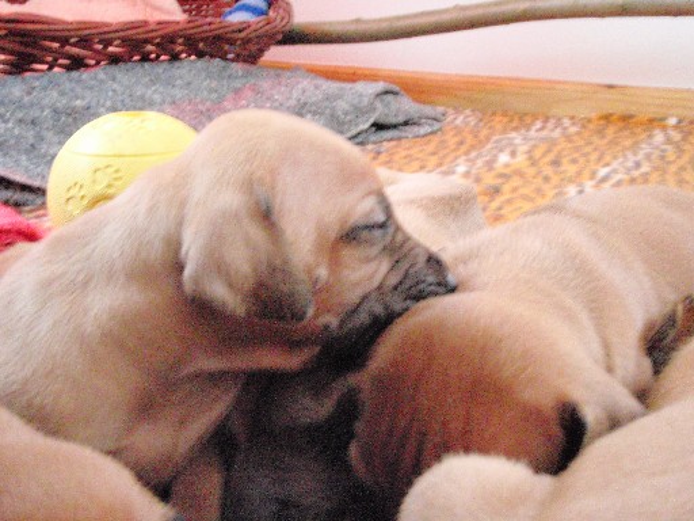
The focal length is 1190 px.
Q: Can u tell how long the dog toy at (110, 159) is
A: 17.2 cm
B: 35.7 cm
C: 4.0 cm
D: 8.3 cm
A: D
Q: How far off is the dog toy at (110, 159) from whoever took this picture?
A: 34.1 cm
B: 64.2 cm
C: 18.1 cm
A: B
